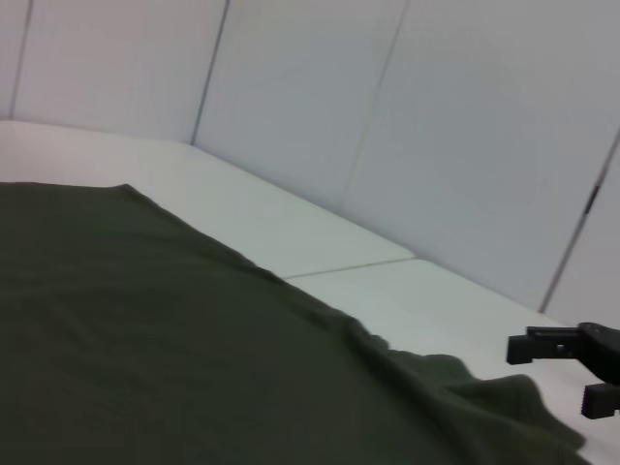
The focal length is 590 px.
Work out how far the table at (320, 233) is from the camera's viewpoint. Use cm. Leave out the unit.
87.0
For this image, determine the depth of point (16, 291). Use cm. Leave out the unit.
43.6
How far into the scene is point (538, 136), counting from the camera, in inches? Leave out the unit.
32.8
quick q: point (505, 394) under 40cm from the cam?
No
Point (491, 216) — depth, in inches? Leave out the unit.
34.5
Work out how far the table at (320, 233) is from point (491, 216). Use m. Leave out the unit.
0.255
